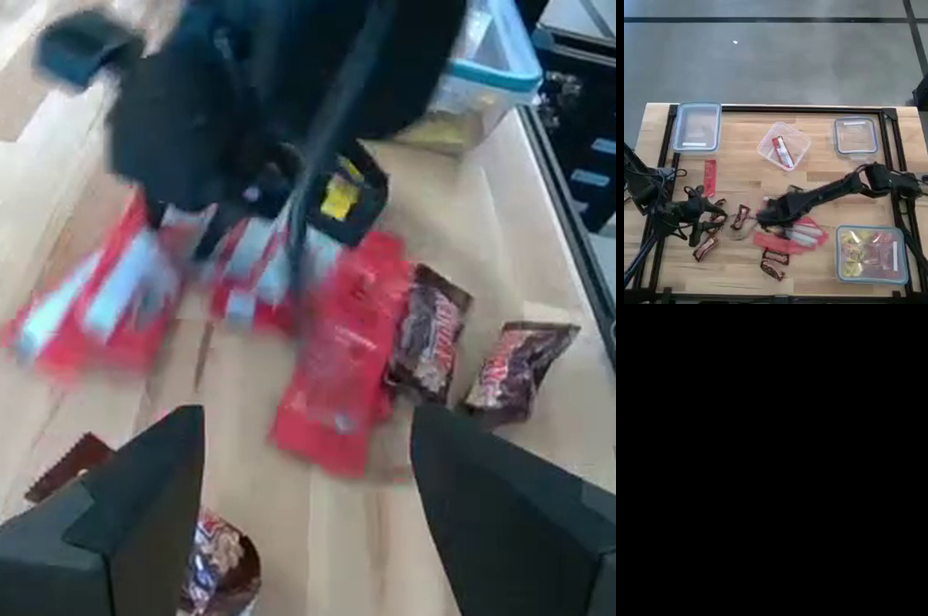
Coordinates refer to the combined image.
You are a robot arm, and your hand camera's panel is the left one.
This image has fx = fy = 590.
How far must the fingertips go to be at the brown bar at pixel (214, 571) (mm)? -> ~137 millimeters
